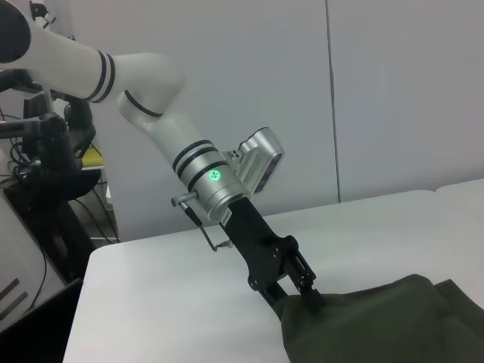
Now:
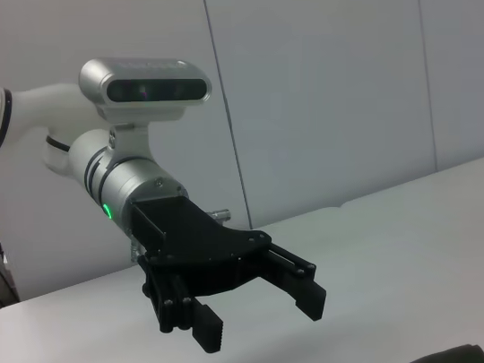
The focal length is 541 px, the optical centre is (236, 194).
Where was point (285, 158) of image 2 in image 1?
[383, 135]
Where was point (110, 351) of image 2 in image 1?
[196, 304]
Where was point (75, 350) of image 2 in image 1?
[166, 297]
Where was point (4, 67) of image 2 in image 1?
[125, 25]
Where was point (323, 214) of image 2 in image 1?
[414, 196]
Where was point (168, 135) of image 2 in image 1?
[269, 102]
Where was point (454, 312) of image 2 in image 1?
out of view
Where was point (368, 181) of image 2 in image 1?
[468, 167]
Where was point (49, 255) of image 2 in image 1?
[149, 202]
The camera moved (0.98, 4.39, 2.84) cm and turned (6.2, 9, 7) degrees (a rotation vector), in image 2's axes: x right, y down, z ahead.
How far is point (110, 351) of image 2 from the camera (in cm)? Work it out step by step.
Match in image 1: (196, 304)
Lens distortion: small
With the camera's turn undone = (196, 304) rotated by (-6.2, -9, -7) degrees = (125, 380)
Disparity in y = 380 - 351 = 29 px
Pixels from centre = 380 - 194 = 186 px
Depth = (focal length * move down - pixels from centre * move ahead) / disparity = (541 * 4.39 - 186 * 2.84) / 29 = (2374.99 - 528.24) / 29 = 1846.75 / 29 = 63.7 cm
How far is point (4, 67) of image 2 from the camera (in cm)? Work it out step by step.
Match in image 1: (125, 25)
Lens distortion: small
With the camera's turn undone = (125, 25) rotated by (-6.2, -9, -7) degrees = (20, 101)
Disparity in y = 101 - 67 = 34 px
Pixels from centre = 101 - 194 = -93 px
Depth = (focal length * move down - pixels from centre * move ahead) / disparity = (541 * 4.39 - (-93) * 2.84) / 34 = (2374.99 - (-264.12)) / 34 = 2639.11 / 34 = 77.6 cm
